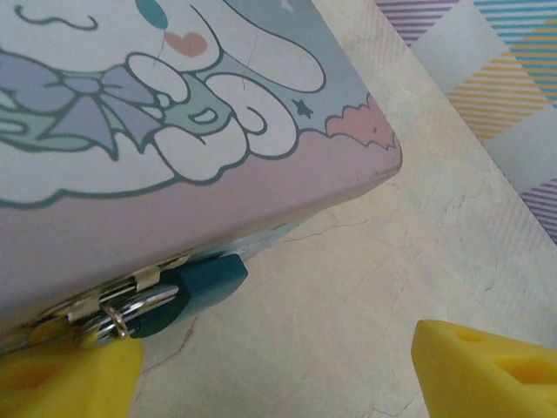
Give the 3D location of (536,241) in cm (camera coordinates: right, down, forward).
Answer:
(29.8, 3.6, 38.2)

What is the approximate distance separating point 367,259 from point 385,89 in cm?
20.1

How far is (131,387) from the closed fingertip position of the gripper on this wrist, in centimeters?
4.0

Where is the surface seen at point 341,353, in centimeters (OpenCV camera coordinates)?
(3.0, 6.3, 15.0)

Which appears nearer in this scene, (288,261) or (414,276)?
(288,261)

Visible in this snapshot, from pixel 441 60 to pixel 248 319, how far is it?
49.4 centimetres

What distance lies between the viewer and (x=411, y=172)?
27.3 cm

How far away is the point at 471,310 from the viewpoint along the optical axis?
231 mm

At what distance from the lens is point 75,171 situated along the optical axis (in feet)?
0.173

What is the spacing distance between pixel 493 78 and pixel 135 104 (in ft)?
1.725

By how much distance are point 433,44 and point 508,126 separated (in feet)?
0.501

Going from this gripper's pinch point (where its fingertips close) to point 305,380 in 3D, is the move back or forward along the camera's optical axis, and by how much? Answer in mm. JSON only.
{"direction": "forward", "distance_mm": 41}

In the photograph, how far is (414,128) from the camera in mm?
321

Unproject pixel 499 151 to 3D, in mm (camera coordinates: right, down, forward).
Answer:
(318, -82, 477)

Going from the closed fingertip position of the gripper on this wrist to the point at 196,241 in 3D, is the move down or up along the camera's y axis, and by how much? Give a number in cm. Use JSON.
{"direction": "up", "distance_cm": 3.0}

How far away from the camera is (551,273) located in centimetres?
36.1

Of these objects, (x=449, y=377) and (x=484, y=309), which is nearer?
(x=449, y=377)

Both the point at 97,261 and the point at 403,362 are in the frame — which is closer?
the point at 97,261

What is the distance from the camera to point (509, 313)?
0.262 m

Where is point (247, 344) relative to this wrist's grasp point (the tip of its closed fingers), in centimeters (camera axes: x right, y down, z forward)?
(-1.0, 1.5, 3.4)

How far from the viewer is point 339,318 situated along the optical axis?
15.9 centimetres

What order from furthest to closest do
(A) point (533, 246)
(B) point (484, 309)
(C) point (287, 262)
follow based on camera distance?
(A) point (533, 246) → (B) point (484, 309) → (C) point (287, 262)

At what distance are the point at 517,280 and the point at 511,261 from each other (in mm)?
19

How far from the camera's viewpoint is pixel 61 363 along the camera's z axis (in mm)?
69

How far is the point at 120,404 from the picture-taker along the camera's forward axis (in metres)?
0.082

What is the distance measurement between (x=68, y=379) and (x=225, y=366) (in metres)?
0.064

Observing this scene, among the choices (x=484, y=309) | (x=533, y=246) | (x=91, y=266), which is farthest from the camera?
(x=533, y=246)
